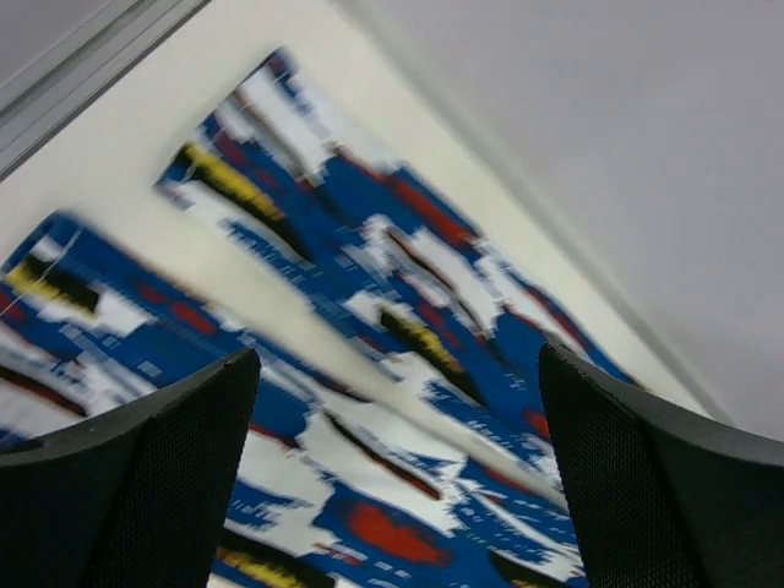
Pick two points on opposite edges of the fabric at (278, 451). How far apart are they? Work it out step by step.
Actual size ≈ 15.1 cm
Endpoints: (217, 553), (324, 375)
Size in the image = √((324 - 217)² + (553 - 375)²) = 208 px
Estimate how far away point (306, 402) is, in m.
0.388
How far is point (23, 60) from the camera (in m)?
0.317
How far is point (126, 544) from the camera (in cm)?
7.8
